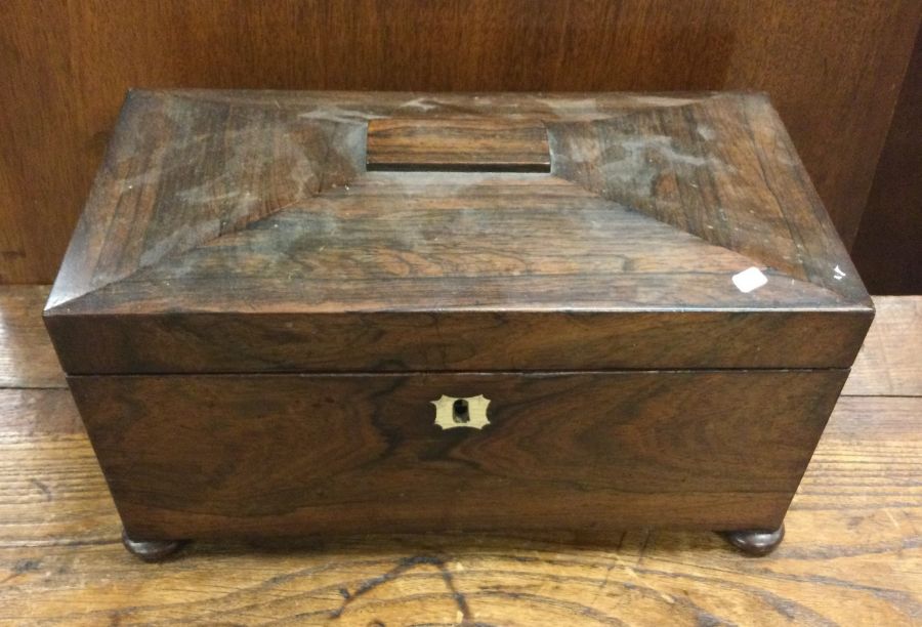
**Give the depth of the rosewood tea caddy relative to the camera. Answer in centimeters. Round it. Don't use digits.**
fifty-six centimetres

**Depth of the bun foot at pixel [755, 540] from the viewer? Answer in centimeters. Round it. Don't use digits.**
sixty-five centimetres

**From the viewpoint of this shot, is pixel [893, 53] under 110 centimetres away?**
yes

